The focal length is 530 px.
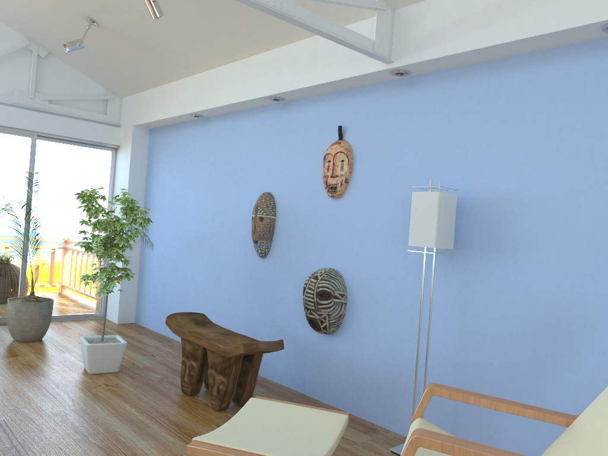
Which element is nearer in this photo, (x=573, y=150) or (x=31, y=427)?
(x=573, y=150)

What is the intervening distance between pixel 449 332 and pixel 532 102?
4.32 feet

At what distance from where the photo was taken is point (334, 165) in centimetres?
367

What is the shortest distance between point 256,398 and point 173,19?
3.07 m

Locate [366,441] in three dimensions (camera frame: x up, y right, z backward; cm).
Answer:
(-124, 36, -305)

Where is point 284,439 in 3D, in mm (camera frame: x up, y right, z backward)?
(-802, -73, -1996)

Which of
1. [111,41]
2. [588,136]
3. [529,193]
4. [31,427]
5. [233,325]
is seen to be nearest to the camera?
[588,136]

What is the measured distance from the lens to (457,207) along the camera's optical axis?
299cm

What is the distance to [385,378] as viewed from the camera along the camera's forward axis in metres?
3.30

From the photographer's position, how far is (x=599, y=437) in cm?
170

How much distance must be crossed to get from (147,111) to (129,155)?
580 millimetres

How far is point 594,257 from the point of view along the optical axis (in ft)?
8.02

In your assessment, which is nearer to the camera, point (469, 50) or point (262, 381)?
point (469, 50)

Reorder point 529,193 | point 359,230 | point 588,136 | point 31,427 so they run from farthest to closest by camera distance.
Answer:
point 359,230, point 31,427, point 529,193, point 588,136

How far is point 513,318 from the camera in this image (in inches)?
107

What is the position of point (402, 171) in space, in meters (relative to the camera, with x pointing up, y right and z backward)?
(0.35, 0.62, -3.29)

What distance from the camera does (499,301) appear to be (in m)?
2.78

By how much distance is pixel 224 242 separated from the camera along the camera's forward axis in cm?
472

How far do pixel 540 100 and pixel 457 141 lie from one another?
1.62 feet

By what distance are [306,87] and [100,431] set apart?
2543 mm

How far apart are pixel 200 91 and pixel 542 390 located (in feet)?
12.1

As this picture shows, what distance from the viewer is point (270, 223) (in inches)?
165

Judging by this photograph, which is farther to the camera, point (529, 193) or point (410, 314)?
point (410, 314)
